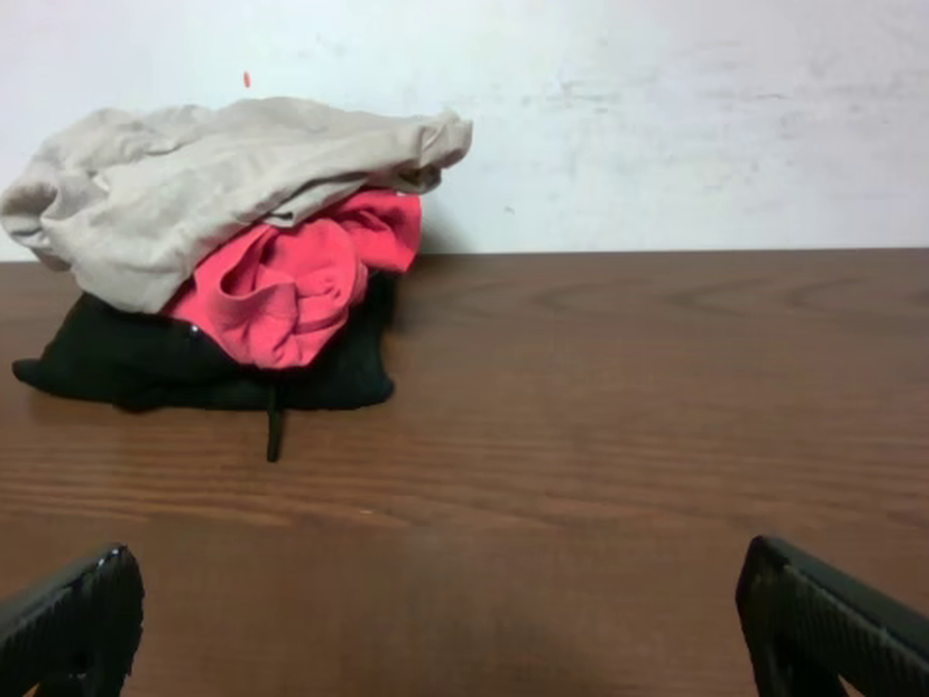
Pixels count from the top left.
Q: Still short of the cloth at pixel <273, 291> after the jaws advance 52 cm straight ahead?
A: No
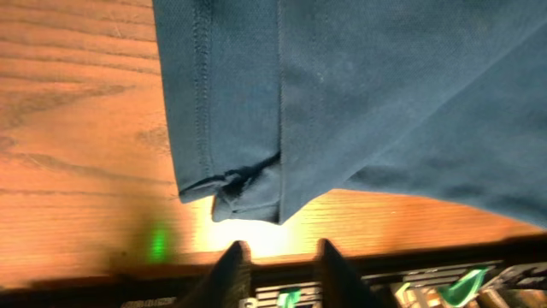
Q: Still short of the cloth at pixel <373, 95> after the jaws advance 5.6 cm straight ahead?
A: Yes
